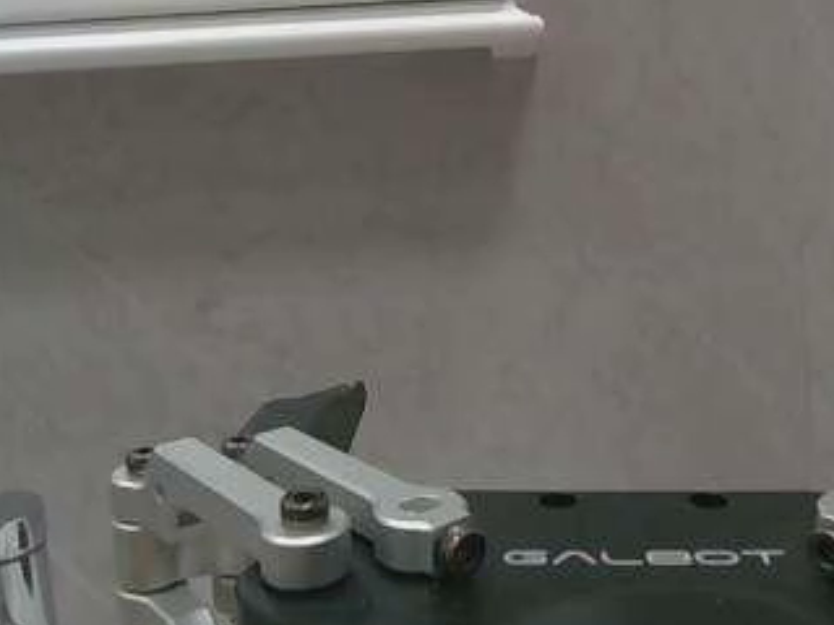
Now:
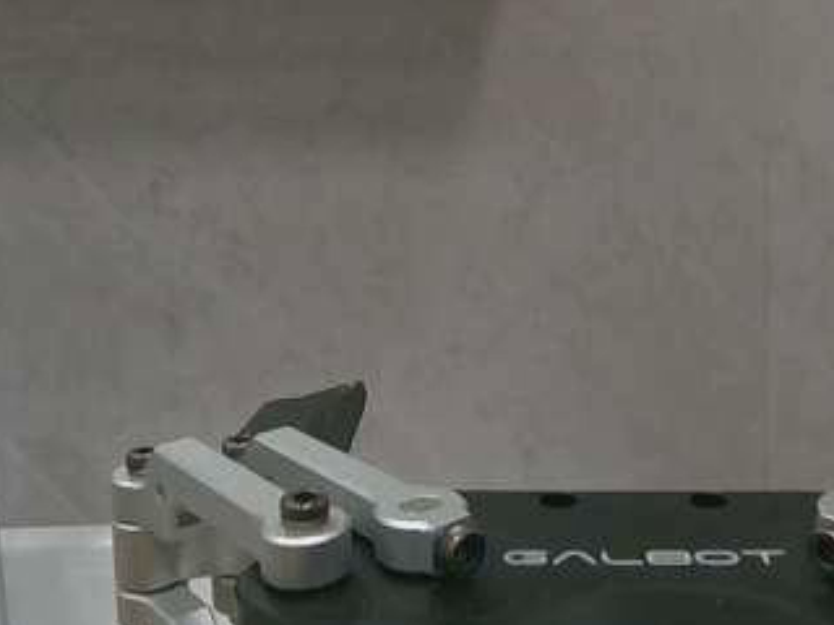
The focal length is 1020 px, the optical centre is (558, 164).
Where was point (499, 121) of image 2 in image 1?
[533, 224]
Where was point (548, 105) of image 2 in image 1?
[581, 206]
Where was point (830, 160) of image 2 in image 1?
out of view
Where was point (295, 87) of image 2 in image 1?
[333, 201]
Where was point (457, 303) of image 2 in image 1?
[501, 404]
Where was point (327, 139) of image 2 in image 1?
[366, 250]
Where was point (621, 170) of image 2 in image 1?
[656, 266]
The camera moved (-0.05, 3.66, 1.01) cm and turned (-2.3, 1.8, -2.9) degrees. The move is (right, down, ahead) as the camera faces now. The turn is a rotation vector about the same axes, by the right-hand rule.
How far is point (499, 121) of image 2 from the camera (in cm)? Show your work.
In image 1: (533, 224)
Lens distortion: small
With the camera's turn undone = (533, 224) rotated by (2.3, -1.8, 2.9) degrees = (499, 181)
Shift in y = 181 - 121 = 60 px
Pixels from centre = 181 - 164 = 17 px
Depth = (focal length * move down - pixels from centre * move ahead) / shift = (1020 * 3.66 - 17 * 1.01) / 60 = (3733.2 - 17.17) / 60 = 3716.03 / 60 = 61.9 cm
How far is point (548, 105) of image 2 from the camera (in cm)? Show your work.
In image 1: (581, 206)
Lens distortion: small
With the camera's turn undone = (581, 206) rotated by (2.3, -1.8, 2.9) degrees = (548, 165)
Shift in y = 165 - 105 = 60 px
Pixels from centre = 165 - 164 = 1 px
Depth = (focal length * move down - pixels from centre * move ahead) / shift = (1020 * 3.66 - 1 * 1.01) / 60 = (3733.2 - 1.01) / 60 = 3732.19 / 60 = 62.2 cm
